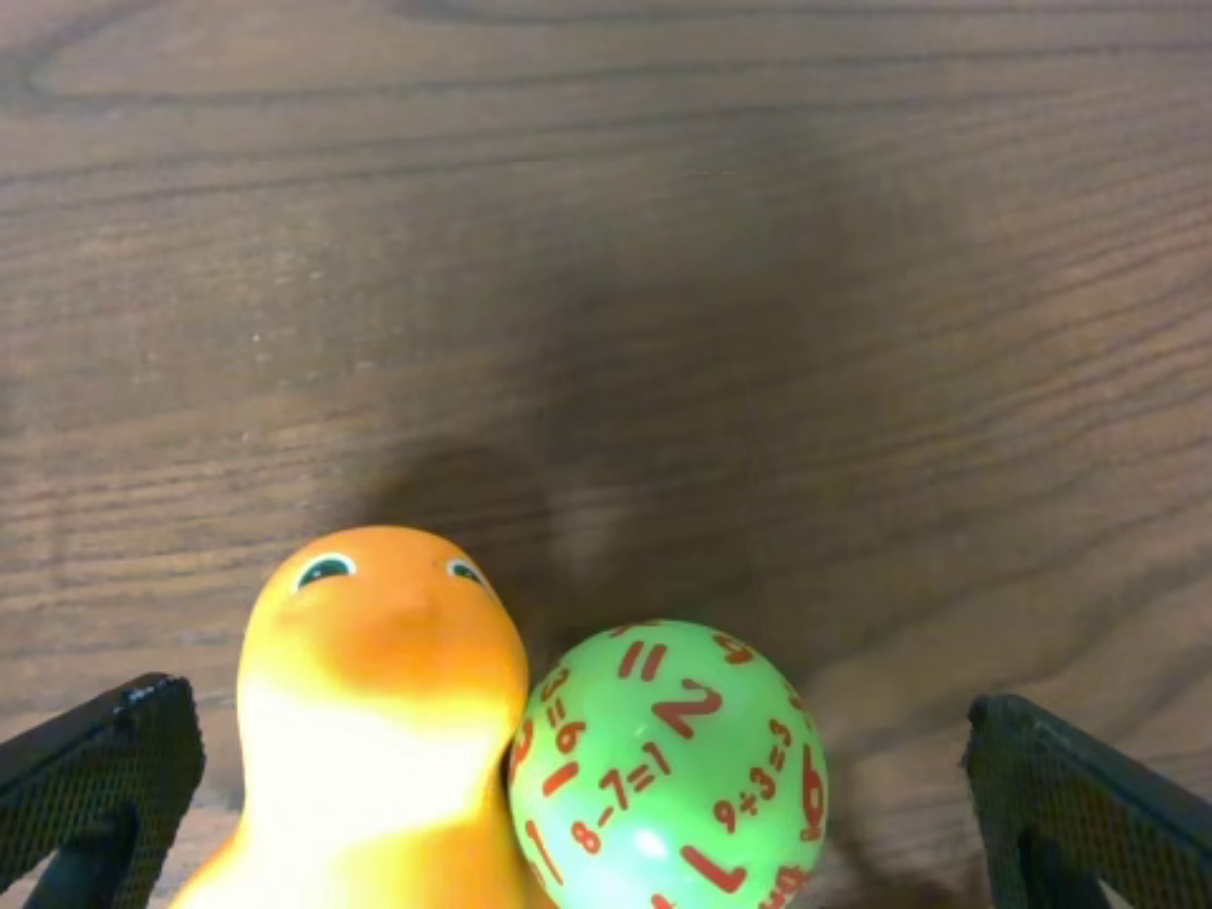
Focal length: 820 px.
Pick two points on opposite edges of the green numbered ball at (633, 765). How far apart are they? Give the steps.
Actual size ≈ 6.2 cm
Edges: (511, 765), (824, 765)
Size in the image = 824 - 511 = 313 px
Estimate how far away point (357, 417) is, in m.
0.230
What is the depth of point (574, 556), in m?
0.220
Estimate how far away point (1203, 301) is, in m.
0.236
